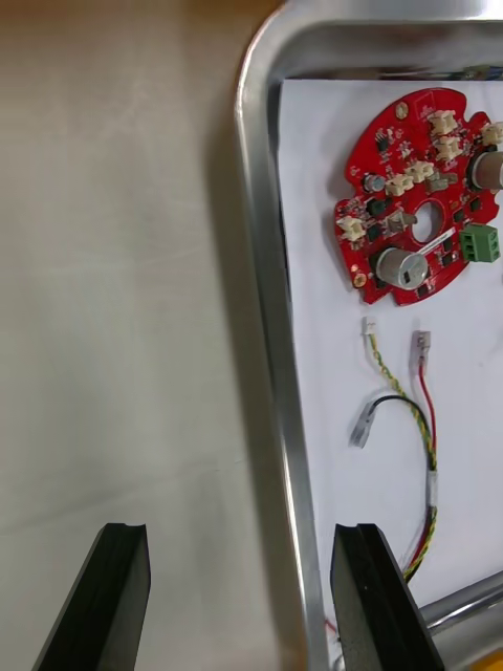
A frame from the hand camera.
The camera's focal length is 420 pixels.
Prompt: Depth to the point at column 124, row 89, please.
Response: Estimated at 14.6 centimetres.

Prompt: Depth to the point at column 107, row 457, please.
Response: Estimated at 17.3 centimetres.

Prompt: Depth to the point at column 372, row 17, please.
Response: Estimated at 15.5 centimetres.

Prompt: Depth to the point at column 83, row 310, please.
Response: Estimated at 15.7 centimetres.

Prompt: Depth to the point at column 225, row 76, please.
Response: Estimated at 15.6 centimetres.

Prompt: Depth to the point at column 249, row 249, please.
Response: Estimated at 17.2 centimetres.

